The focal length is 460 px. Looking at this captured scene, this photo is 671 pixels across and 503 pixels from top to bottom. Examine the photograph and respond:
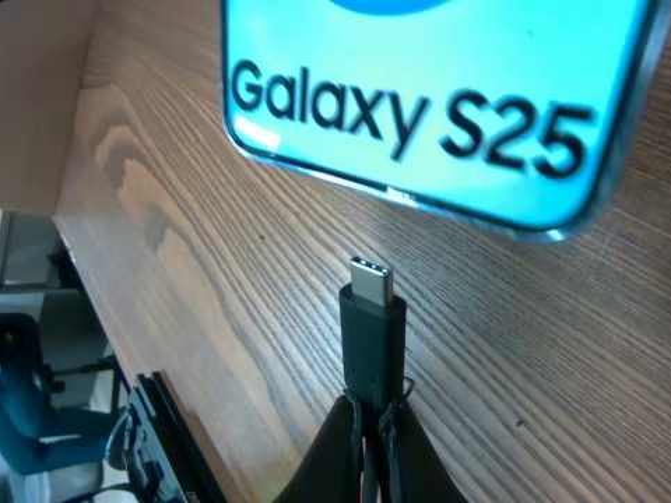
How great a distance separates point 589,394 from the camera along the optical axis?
0.161m

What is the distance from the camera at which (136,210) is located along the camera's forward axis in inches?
18.65

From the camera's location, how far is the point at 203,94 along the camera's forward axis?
15.00 inches

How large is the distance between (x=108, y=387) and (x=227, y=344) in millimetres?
2213

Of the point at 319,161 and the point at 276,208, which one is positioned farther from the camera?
the point at 276,208

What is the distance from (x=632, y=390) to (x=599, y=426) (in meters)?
0.019

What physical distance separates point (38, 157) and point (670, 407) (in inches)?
28.93

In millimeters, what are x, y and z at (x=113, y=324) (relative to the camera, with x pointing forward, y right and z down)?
(509, -237, 79)

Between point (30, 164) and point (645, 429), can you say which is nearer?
point (645, 429)

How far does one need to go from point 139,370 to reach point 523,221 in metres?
0.472

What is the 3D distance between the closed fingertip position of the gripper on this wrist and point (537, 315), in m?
0.111

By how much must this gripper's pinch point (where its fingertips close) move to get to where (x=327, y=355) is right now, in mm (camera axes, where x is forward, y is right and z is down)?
(170, -12, 26)

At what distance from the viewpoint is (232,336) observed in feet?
1.111

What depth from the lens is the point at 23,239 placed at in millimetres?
1844

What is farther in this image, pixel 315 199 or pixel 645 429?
pixel 315 199

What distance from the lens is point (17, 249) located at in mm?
1848

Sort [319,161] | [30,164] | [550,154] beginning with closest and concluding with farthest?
1. [550,154]
2. [319,161]
3. [30,164]

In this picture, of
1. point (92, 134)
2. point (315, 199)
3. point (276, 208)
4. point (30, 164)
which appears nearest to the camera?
point (315, 199)

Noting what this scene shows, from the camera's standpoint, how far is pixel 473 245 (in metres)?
0.199

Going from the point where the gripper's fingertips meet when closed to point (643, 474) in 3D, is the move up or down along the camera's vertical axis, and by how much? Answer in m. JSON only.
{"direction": "down", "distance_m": 0.043}

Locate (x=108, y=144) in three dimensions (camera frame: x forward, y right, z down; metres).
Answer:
(0.540, -0.258, -0.122)

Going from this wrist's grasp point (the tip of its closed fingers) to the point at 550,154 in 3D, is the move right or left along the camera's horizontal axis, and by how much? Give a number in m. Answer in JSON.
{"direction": "right", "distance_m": 0.018}

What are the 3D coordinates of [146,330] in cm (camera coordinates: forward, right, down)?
(44.8, -17.9, 7.5)

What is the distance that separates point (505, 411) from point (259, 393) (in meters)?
0.179

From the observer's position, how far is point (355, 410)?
8.3 centimetres

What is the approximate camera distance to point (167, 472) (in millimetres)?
344

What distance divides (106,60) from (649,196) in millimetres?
589
